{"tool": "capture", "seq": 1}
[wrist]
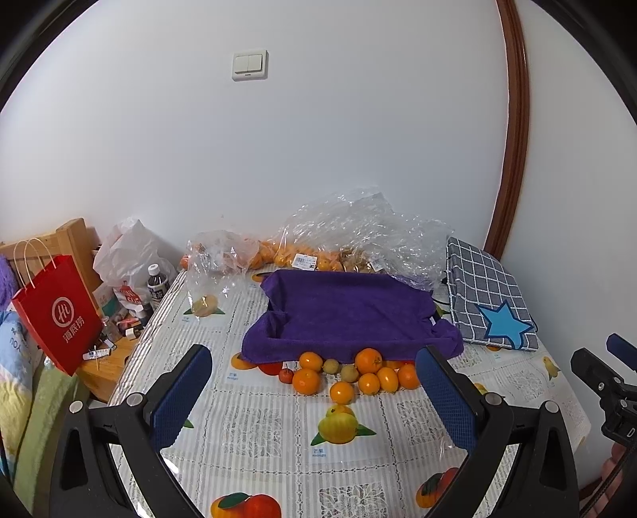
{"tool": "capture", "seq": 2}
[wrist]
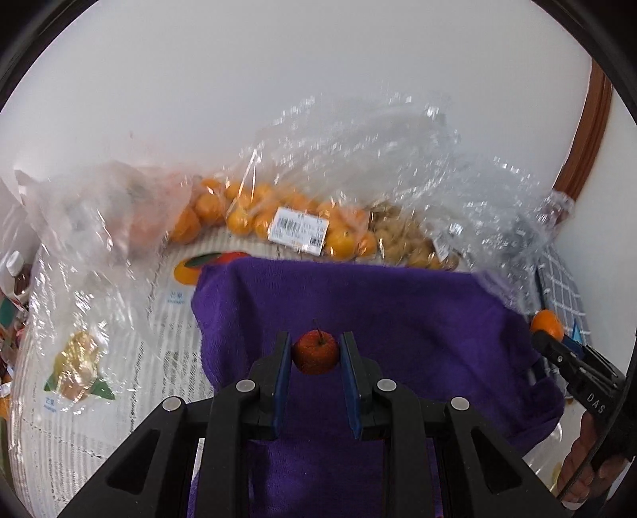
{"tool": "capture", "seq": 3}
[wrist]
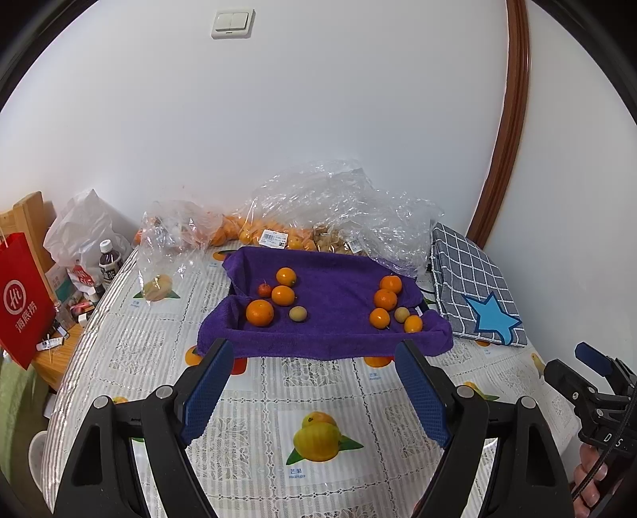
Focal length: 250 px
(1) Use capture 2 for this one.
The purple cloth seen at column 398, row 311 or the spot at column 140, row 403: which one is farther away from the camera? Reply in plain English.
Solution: Farther: the purple cloth seen at column 398, row 311
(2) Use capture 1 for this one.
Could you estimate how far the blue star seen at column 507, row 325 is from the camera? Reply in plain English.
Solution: Maybe 16.5 inches.
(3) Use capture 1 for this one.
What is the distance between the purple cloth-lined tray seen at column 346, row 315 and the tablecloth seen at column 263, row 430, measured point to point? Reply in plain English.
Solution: Looks like 10.7 inches.
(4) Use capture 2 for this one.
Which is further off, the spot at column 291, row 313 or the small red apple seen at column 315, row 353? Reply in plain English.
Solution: I'd go with the spot at column 291, row 313.
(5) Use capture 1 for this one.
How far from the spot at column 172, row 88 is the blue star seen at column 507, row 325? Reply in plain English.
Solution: Around 40.3 inches, point to point.
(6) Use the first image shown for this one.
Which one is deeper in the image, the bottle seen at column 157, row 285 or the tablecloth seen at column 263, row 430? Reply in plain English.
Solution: The bottle is further away.
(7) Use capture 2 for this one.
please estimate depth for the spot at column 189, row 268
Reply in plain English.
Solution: 8.5 inches from the camera.
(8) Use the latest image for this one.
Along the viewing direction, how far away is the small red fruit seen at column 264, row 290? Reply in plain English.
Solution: Somewhere near 15.2 inches.
